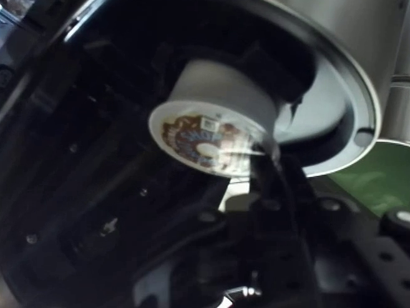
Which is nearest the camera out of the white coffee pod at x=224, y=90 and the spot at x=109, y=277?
The spot at x=109, y=277.
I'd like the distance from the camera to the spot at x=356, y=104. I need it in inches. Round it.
6 inches.
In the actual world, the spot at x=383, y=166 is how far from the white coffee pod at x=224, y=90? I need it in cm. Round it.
29 centimetres.
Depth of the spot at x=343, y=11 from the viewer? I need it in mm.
136 millimetres.
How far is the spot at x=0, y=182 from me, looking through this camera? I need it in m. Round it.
0.18 metres.
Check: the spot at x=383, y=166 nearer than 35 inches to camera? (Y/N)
Y.
